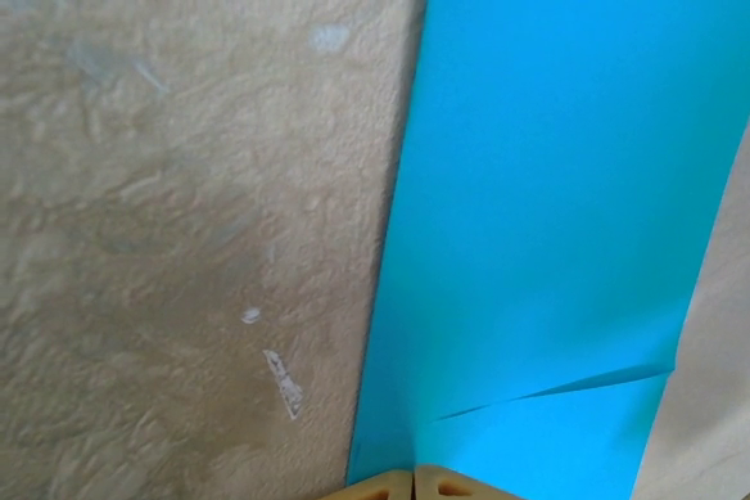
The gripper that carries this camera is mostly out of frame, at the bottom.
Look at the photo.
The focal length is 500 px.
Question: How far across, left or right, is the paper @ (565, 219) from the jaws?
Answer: right: 3.0cm

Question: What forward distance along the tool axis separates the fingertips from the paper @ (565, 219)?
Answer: approximately 2.4cm

